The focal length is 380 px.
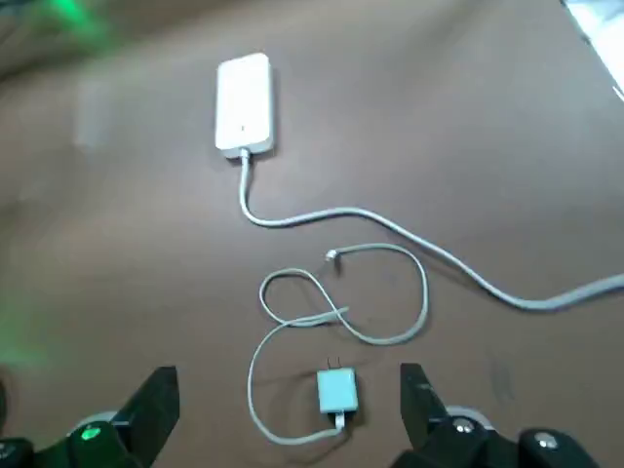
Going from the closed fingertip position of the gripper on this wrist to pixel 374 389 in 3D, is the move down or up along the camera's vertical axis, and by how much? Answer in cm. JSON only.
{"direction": "down", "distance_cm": 12.3}

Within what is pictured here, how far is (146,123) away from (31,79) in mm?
366

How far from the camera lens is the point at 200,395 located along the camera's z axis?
1.575 feet

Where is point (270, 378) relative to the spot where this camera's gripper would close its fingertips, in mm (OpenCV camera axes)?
(-45, 123, 312)

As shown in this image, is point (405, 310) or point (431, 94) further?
point (431, 94)

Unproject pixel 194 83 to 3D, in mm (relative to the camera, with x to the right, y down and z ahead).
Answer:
(-219, -281, 692)

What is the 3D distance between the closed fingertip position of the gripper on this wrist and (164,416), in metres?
0.051

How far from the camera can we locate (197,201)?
1.942ft

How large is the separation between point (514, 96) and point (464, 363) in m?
0.373

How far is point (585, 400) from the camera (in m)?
0.382

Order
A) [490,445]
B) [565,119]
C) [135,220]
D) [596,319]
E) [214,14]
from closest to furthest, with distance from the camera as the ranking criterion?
[490,445] < [596,319] < [565,119] < [135,220] < [214,14]

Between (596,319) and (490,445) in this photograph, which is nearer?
(490,445)

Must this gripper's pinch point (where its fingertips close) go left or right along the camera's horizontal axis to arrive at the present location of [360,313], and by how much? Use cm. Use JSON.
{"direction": "right", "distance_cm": 6.7}

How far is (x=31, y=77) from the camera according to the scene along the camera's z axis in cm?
82.2

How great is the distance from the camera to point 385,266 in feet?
1.585

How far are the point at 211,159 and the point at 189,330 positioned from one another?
273 millimetres

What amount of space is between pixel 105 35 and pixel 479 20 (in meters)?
0.753

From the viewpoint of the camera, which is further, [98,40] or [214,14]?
[98,40]

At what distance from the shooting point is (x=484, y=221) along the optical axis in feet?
1.552

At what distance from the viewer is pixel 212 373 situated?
0.487m

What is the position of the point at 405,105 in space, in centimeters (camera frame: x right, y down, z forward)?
(13.7, -19.5, 56.4)

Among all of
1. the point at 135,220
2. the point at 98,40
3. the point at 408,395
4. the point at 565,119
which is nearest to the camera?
the point at 408,395

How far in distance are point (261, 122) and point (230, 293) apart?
0.265 m

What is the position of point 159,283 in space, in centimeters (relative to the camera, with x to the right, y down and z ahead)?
(-22.7, 7.0, 55.5)

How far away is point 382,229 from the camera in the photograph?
0.502 m

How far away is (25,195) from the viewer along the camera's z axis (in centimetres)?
69.2

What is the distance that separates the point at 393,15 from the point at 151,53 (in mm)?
476
